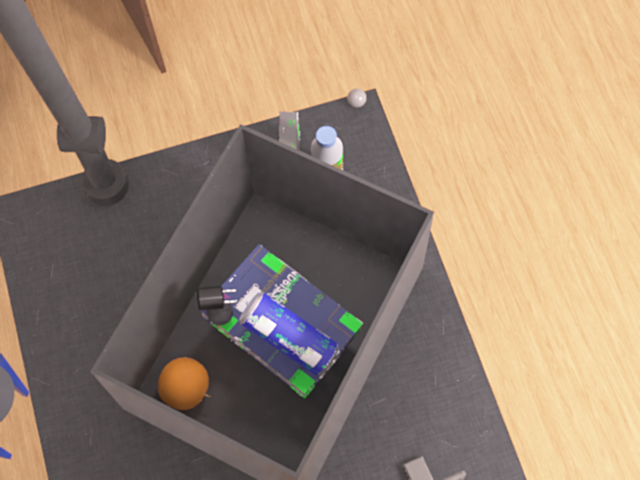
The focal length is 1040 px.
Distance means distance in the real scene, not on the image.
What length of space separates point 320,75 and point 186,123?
14.38 inches

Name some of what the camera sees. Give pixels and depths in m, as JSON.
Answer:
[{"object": "charger", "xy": [212, 298], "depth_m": 1.417}]

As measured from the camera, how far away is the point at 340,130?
169.9 centimetres

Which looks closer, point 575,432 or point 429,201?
point 575,432

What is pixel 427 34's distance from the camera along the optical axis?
8.882 ft

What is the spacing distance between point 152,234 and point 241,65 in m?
1.138

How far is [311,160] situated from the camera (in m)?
1.436

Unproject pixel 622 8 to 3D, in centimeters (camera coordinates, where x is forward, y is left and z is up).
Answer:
(272.7, -79.6, 60.9)

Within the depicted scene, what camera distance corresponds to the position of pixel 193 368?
148.2 centimetres

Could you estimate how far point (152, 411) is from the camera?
1.385 meters

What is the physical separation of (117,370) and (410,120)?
139.0 centimetres

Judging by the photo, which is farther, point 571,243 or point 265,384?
point 571,243

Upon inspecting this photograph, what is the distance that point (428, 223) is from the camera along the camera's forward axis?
1397 millimetres

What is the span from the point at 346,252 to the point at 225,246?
7.47 inches

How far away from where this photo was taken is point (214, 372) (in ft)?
5.078

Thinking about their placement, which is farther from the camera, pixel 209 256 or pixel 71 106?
pixel 209 256

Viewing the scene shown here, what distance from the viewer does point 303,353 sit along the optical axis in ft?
4.578

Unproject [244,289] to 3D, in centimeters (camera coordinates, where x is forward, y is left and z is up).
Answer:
(148.8, 10.8, -7.1)
